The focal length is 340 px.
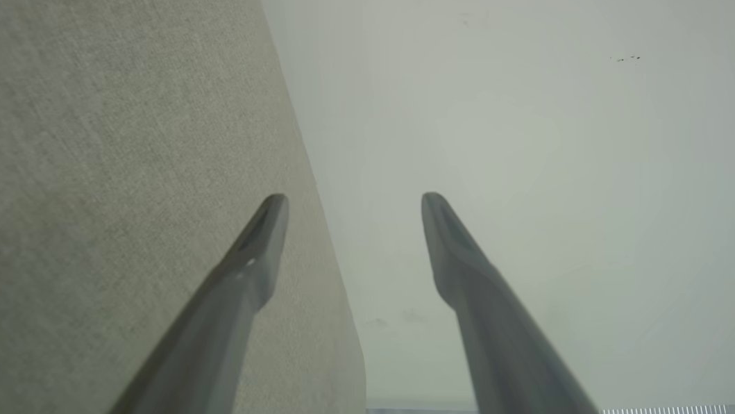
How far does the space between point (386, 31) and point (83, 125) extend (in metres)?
0.484

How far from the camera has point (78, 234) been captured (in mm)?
138

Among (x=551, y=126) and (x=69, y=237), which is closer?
(x=69, y=237)

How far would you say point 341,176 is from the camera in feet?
2.282

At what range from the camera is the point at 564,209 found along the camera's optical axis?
722 millimetres

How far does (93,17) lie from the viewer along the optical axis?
14.3 cm

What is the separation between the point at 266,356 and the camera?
0.935 ft

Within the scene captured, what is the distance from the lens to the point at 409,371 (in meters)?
1.121

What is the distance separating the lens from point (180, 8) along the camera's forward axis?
20.1 centimetres

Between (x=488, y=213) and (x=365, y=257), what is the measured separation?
0.303m

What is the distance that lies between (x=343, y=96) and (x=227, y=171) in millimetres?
394

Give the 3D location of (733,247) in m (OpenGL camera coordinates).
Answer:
(0.866, -0.099, -0.769)

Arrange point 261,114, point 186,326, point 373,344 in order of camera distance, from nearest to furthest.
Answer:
point 186,326 < point 261,114 < point 373,344

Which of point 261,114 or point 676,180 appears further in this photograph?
point 676,180

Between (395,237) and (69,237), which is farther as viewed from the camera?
(395,237)

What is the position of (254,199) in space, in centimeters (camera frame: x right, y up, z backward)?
(-9.4, 0.6, -28.0)

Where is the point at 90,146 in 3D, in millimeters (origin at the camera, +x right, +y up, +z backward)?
(-121, 26, -142)

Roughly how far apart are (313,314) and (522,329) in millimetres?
367

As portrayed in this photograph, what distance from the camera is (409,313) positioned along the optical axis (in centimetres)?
94.9

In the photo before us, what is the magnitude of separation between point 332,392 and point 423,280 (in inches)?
17.87

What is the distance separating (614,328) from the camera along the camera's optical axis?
3.133 ft

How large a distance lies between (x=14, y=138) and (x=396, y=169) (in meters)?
0.598

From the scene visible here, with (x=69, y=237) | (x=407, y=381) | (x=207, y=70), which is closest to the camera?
(x=69, y=237)
